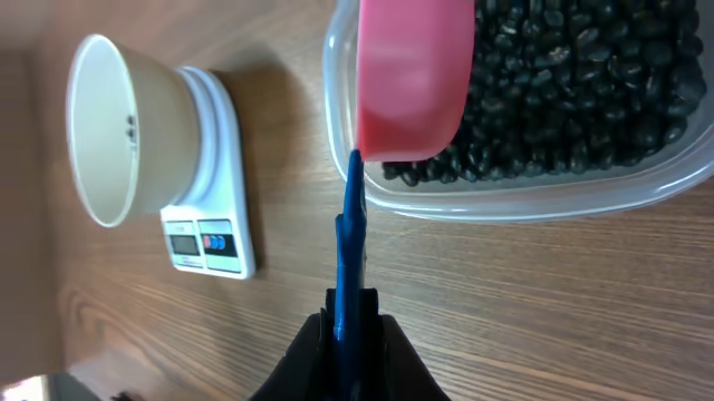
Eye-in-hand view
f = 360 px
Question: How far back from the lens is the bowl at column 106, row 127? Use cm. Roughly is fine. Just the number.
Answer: 39

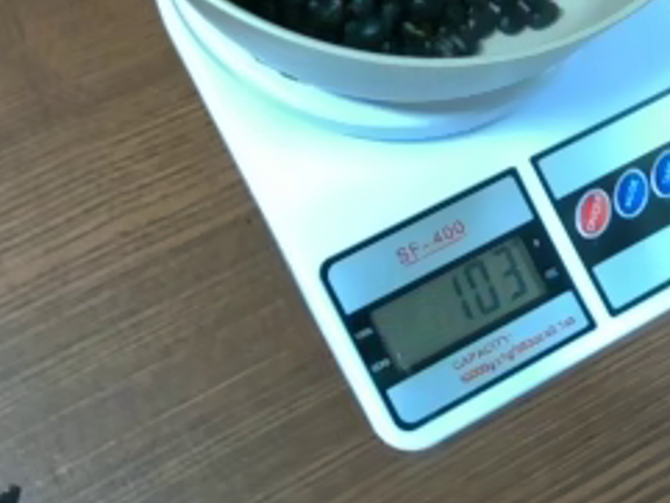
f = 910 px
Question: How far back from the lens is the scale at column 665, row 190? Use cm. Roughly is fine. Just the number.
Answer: 28

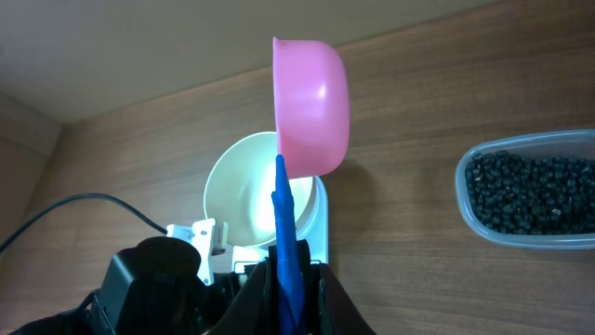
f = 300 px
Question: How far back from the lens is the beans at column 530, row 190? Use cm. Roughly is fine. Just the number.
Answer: 33

